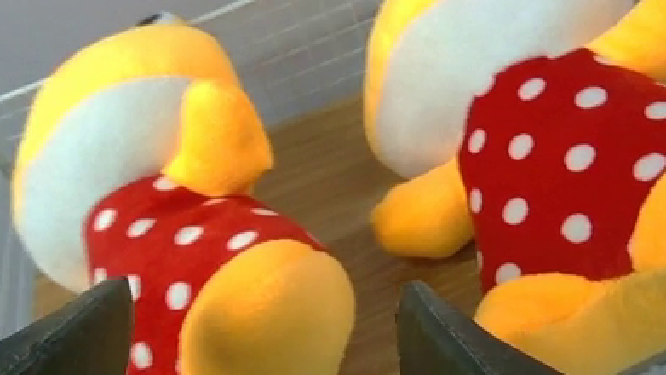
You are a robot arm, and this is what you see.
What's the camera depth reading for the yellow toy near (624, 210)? Depth: 6.7 inches.
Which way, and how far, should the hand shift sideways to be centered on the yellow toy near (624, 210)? My estimate is 3.6 inches right.
